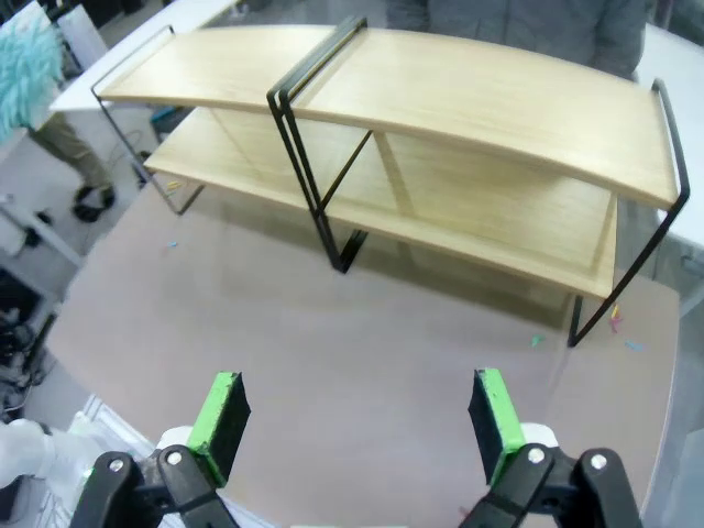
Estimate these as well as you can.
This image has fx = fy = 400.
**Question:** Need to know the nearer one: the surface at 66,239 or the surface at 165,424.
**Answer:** The surface at 165,424.

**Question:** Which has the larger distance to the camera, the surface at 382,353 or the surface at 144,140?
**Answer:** The surface at 144,140.

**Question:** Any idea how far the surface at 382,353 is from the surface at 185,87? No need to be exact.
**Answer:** 48 cm.

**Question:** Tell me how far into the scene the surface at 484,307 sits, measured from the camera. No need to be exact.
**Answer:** 60 cm.

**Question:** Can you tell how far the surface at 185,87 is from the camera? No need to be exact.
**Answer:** 47 cm.

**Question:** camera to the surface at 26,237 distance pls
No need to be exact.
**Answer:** 225 cm.

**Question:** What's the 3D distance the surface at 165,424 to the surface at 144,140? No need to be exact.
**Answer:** 237 cm.

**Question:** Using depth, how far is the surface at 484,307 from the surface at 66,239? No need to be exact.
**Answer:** 262 cm.

